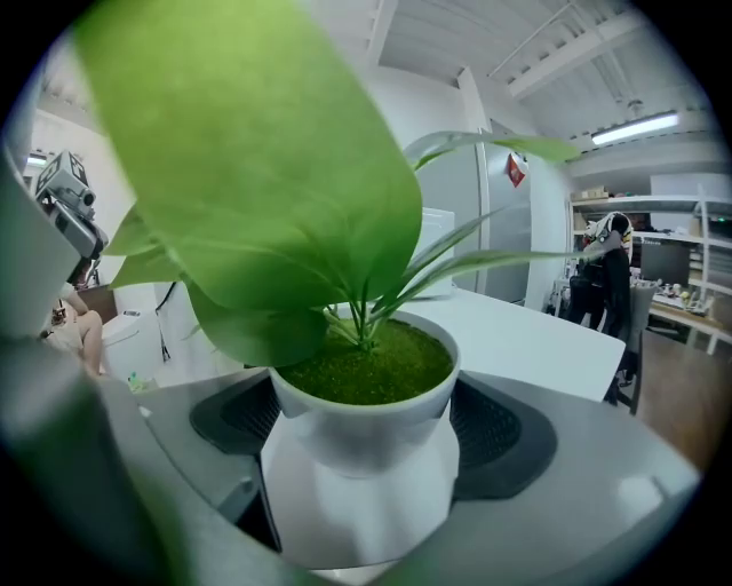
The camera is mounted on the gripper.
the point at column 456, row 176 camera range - 0.724 metres
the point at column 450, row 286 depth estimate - 0.481 metres
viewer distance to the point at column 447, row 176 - 0.783 metres
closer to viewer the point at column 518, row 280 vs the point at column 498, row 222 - The point at column 498, row 222
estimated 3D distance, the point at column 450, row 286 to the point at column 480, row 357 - 0.318 metres
